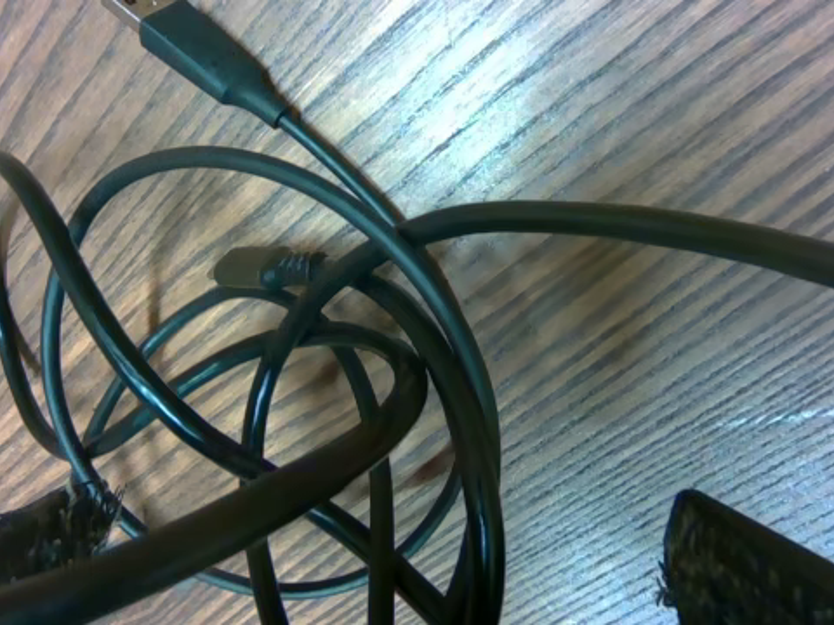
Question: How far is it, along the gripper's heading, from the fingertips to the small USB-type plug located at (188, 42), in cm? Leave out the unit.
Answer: 7.7

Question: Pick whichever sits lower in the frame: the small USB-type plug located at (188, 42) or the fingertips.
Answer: the fingertips

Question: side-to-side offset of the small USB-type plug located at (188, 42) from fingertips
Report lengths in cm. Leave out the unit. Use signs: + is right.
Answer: -5.0

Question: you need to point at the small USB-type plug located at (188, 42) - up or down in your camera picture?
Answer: up

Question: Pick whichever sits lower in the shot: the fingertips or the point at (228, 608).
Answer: the point at (228, 608)

